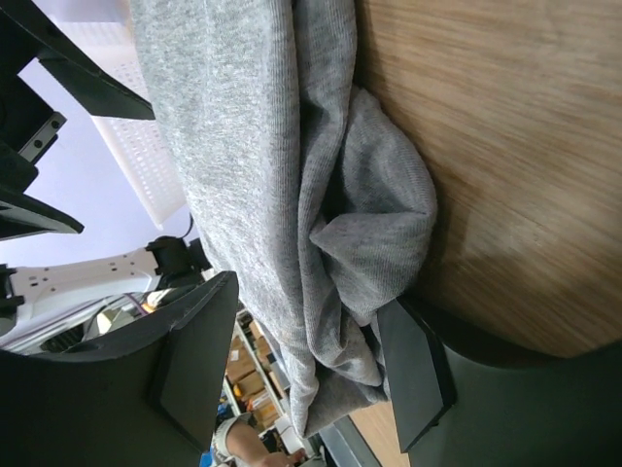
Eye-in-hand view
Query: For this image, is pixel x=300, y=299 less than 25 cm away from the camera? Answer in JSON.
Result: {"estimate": true}
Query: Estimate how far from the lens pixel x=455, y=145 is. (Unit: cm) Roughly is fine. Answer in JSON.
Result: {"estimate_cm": 8}
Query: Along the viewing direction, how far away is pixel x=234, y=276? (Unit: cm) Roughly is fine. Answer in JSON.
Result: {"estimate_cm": 14}
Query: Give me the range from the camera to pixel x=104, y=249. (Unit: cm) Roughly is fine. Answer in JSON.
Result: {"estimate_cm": 95}
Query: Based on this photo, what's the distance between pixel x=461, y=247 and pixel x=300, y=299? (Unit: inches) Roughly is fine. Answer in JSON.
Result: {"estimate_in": 2}
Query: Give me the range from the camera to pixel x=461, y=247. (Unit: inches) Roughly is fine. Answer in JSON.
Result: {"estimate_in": 4}
